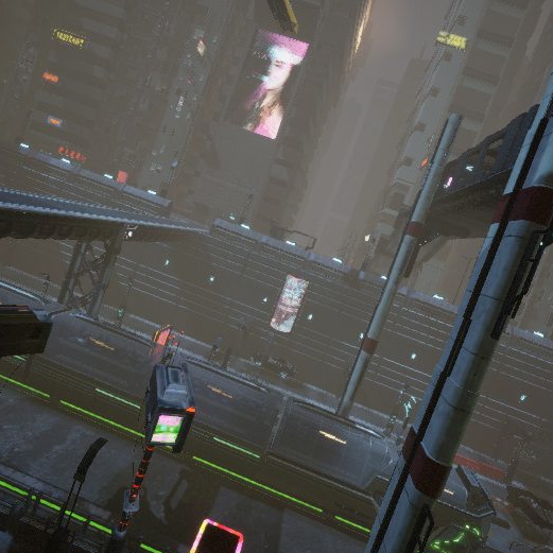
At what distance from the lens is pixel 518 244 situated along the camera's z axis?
32.2 ft

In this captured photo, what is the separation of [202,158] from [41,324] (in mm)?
45071

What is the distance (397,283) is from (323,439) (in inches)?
462

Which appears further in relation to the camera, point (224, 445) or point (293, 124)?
point (293, 124)

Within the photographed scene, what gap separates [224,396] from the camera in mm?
24150

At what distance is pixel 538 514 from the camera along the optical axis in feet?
84.7

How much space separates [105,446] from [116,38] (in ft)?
177

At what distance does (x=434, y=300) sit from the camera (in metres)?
37.3

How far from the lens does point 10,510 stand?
15507 mm

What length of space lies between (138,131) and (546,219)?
5768cm

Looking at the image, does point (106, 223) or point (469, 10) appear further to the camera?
point (469, 10)

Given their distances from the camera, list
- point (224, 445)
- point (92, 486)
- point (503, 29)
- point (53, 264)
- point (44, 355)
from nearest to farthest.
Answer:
1. point (92, 486)
2. point (224, 445)
3. point (44, 355)
4. point (53, 264)
5. point (503, 29)

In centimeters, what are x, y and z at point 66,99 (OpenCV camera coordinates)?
(-3090, -2635, 5038)

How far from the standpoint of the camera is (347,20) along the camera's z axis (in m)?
47.9

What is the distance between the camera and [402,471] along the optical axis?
12.0 m

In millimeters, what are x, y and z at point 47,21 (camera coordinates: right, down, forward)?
(-34872, -39045, 51418)

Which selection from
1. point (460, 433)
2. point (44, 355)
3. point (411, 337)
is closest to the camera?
point (460, 433)

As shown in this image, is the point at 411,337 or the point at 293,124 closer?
the point at 411,337

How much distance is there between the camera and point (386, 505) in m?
12.7

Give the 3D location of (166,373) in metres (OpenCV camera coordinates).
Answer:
(-3.63, 3.16, 11.81)

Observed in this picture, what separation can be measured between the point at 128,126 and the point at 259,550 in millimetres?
52856

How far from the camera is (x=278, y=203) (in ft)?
172

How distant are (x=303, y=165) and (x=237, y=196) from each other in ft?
39.8
